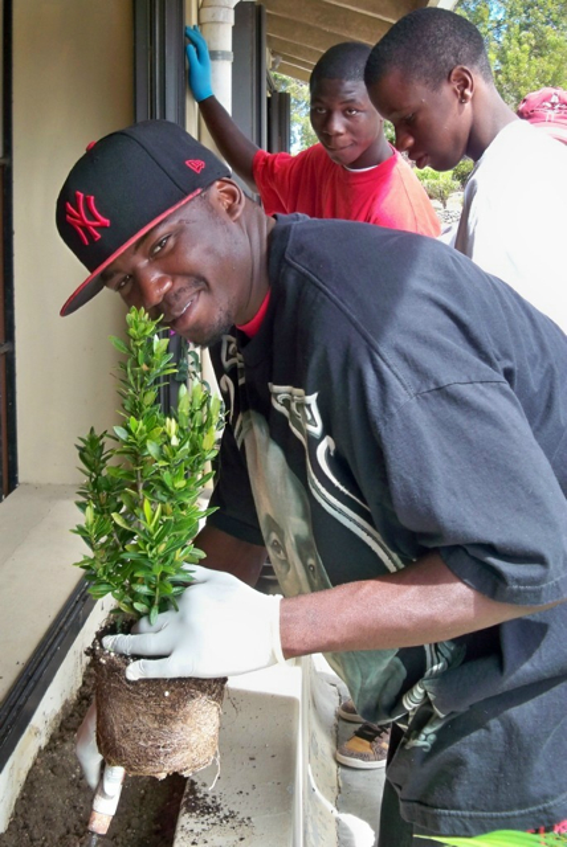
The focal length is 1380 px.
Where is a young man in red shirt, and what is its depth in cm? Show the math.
Location: (329, 191)
Opposite edges: (323, 53), (382, 762)
Apparent span = √((382 - 323)² + (762 - 53)²) = 711 px
Real span ≈ 152.0 cm
Depth = focal length · real span / apparent span = 1380 · 152.0 / 711 = 295.0 cm
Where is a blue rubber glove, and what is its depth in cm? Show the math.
Location: (198, 65)
Opposite edges: (194, 27), (203, 99)
Apparent span = √((203 - 194)² + (99 - 27)²) = 73 px
Real span ≈ 17.4 cm
Depth = focal length · real span / apparent span = 1380 · 17.4 / 73 = 328.9 cm
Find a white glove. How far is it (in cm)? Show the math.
Location: (207, 631)
Opposite edges: (106, 649), (278, 614)
Apparent span = √((278 - 106)² + (649 - 614)²) = 176 px
Real span ≈ 21.2 cm
Depth = focal length · real span / apparent span = 1380 · 21.2 / 176 = 166.2 cm
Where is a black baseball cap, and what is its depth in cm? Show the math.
Location: (129, 193)
Opposite edges: (61, 314), (187, 133)
Apparent span = √((187 - 61)² + (314 - 133)²) = 221 px
Real span ≈ 26.5 cm
Depth = focal length · real span / apparent span = 1380 · 26.5 / 221 = 165.5 cm
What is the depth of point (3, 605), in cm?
260.8
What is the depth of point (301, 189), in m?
3.17
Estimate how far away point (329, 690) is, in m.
3.09
